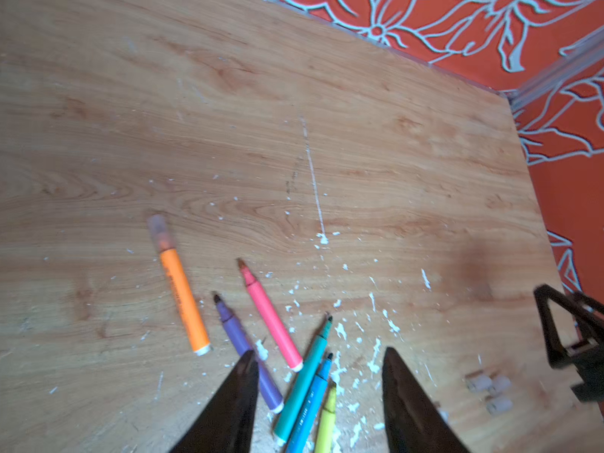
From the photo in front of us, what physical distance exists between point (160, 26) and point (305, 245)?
1.049ft

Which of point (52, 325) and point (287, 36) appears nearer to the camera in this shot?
point (52, 325)

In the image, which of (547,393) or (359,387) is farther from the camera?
(547,393)

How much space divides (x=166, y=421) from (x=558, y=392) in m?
0.596

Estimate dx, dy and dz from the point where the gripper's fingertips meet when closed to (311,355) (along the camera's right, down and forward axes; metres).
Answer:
(0.007, 0.084, 0.188)

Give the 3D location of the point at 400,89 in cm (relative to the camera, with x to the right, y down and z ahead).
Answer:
(18.8, -24.4, 46.5)

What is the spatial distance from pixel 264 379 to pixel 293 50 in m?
0.425

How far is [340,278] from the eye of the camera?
0.329m

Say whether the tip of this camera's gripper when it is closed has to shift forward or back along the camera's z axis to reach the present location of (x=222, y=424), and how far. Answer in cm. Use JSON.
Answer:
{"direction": "back", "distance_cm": 3.1}

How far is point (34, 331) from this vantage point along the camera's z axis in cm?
22.3

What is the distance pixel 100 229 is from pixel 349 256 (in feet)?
0.900

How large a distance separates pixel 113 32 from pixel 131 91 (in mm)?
75

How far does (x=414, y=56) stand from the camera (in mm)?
533

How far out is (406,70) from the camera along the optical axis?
0.486 m

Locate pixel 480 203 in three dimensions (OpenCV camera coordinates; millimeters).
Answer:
(344, -42, 469)

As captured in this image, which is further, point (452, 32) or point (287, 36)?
point (452, 32)

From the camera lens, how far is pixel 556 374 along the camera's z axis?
0.428 m

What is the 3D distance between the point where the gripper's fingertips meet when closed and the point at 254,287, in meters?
0.191

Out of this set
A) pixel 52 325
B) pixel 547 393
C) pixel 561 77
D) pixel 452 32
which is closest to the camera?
pixel 52 325

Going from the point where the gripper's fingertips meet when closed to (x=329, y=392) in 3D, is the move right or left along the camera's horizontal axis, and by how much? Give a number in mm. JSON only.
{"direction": "right", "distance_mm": 27}

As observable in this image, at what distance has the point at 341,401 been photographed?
0.293 metres

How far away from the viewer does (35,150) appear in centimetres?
25.1

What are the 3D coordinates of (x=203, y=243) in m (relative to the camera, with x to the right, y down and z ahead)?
(-0.105, 0.016, 0.283)

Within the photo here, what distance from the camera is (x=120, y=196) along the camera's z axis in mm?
266

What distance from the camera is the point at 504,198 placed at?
0.501 m

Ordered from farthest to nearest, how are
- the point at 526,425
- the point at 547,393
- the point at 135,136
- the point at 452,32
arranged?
the point at 452,32 > the point at 547,393 > the point at 526,425 > the point at 135,136

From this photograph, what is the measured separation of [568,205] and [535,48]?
34.1cm
